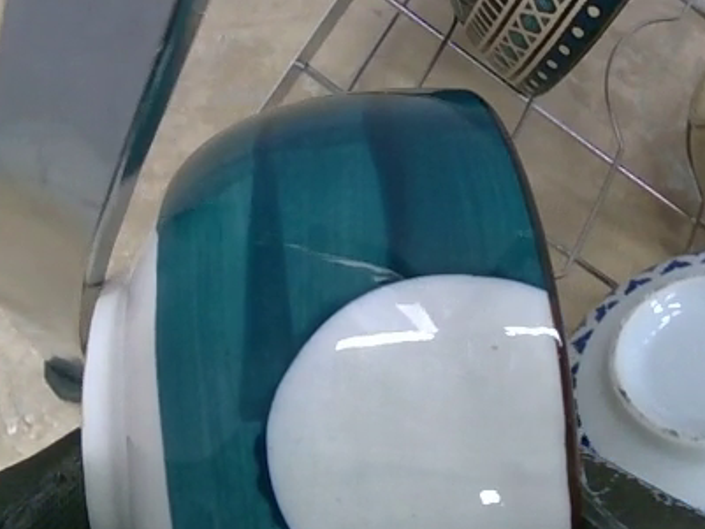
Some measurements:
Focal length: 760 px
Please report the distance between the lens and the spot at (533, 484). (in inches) Looks like 3.3 inches.
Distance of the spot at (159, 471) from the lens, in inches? Somewhere near 3.6 inches.
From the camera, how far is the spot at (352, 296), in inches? 3.5 inches.
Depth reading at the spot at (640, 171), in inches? About 13.0 inches.
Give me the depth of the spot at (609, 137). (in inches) Roughly 12.9 inches from the viewpoint.
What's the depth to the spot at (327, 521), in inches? Estimated at 3.3 inches.
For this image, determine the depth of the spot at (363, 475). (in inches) It's about 3.3 inches away.
